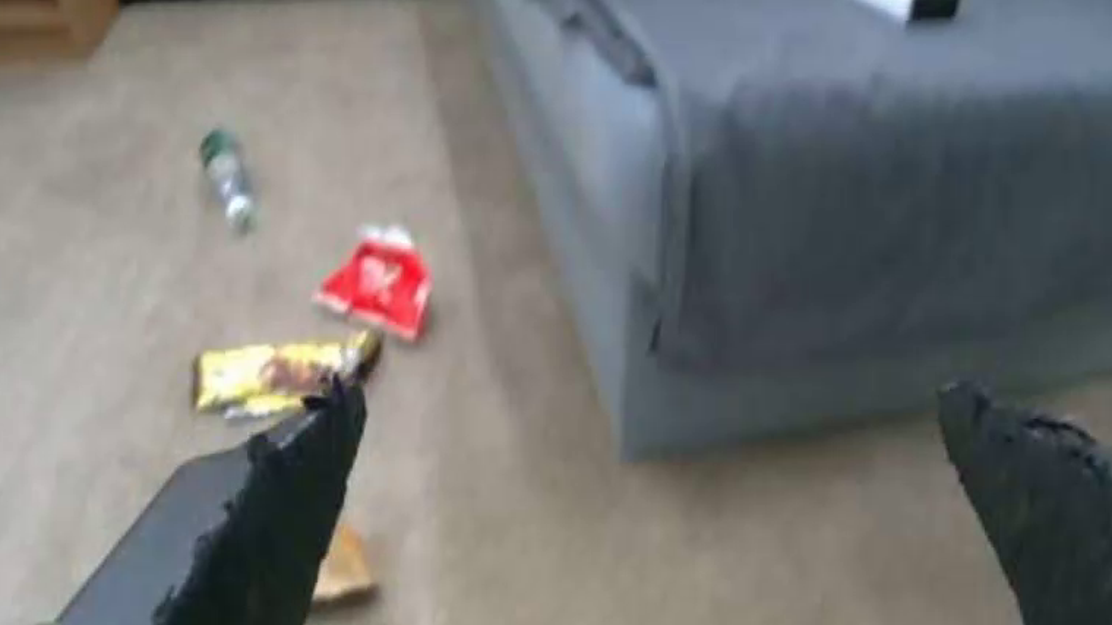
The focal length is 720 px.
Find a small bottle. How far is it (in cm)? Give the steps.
Position in the image: (220, 152)
Opposite edges: (213, 131), (245, 228)
Size in the image = √((245 − 213)² + (228 − 131)²) = 102 px
Actual size ≈ 14.4 cm
Distance from the camera = focal length × actual size / size in the image = 720 × 14.4 / 102 = 101.6 cm
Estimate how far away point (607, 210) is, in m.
0.623
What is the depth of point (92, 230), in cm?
101.7
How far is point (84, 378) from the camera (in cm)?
81.1
